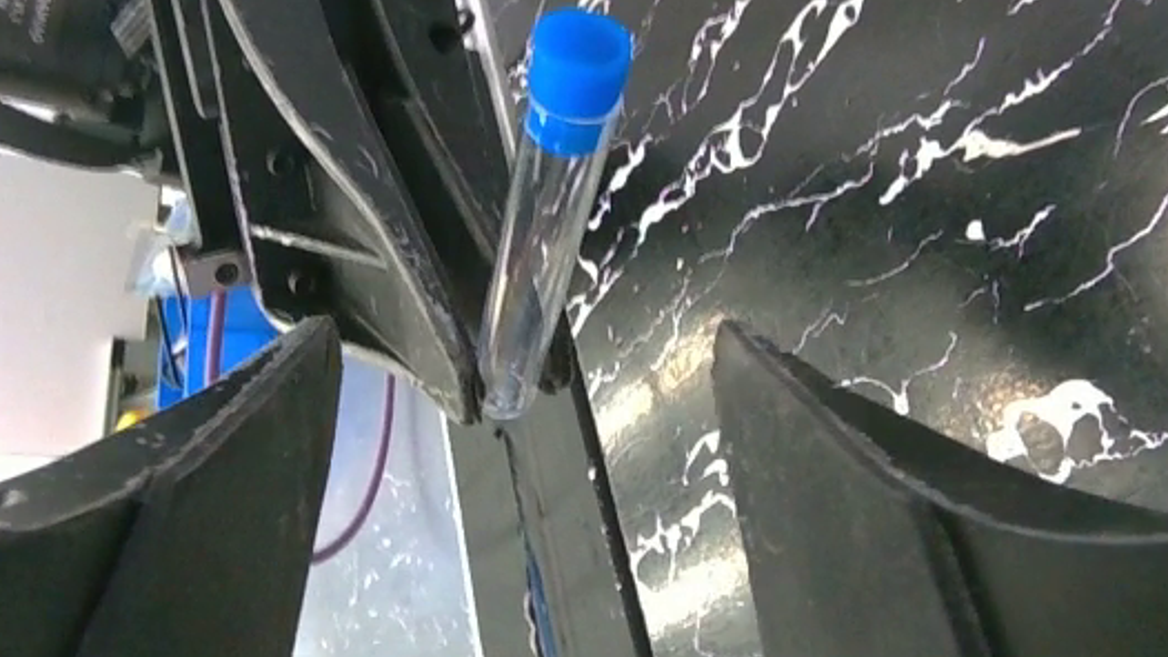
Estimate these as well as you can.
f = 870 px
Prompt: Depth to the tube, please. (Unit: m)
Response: 0.129 meters.

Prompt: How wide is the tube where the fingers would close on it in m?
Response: 0.012 meters.

